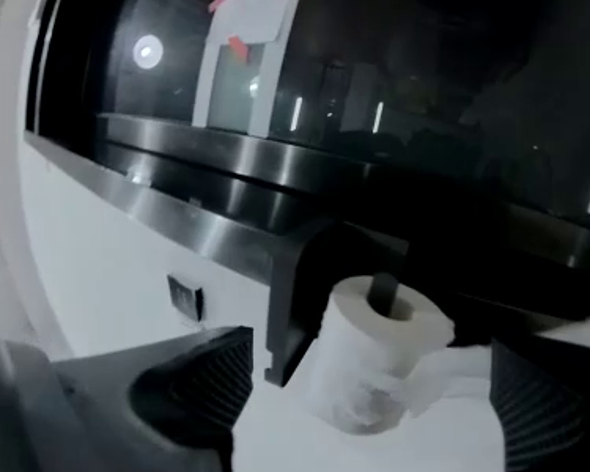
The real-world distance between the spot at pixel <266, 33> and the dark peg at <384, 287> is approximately 582mm.
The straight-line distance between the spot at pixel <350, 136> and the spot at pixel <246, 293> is 340mm.
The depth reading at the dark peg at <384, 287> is 183mm.
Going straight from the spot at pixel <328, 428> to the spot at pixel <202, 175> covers 640mm.
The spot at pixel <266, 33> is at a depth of 446mm.
